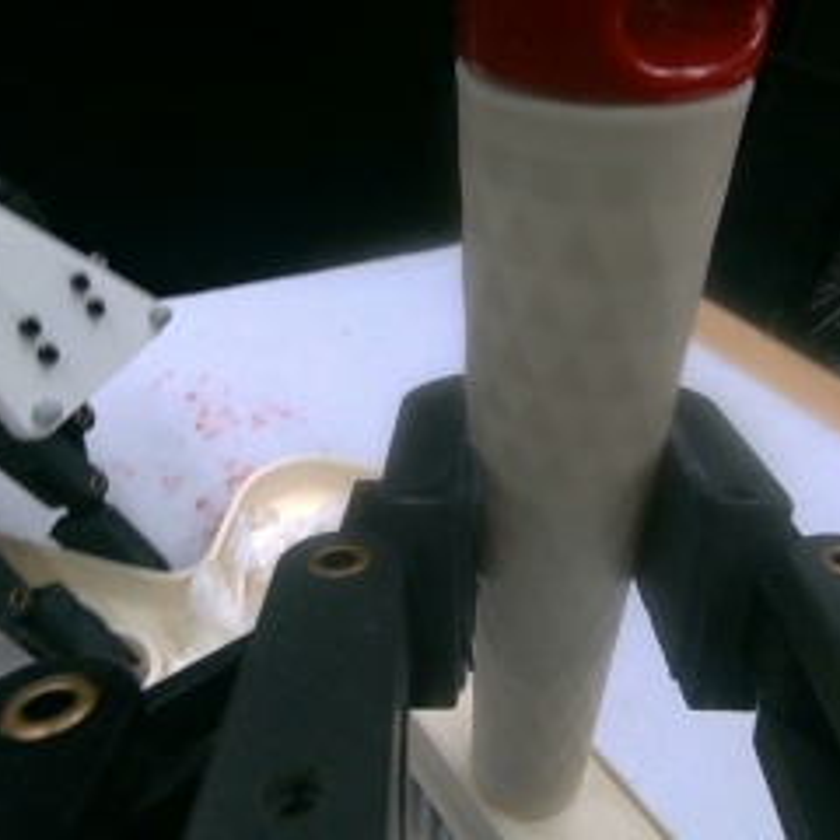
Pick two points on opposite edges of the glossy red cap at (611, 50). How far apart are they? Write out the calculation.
True size ~ 2.3 cm
Endpoints: (460, 50), (761, 50)
Size in the image = 761 - 460 = 301 px
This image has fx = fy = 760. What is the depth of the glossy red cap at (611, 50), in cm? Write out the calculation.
Distance from the camera = focal length * true size / size in the image = 760 * 2.3 / 301 = 5.8 cm
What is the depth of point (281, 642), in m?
0.061
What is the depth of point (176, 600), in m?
0.257
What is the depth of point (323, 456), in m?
0.314
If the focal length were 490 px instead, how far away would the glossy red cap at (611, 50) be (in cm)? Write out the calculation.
Distance from the camera = focal length * true size / size in the image = 490 * 2.3 / 301 = 3.7 cm
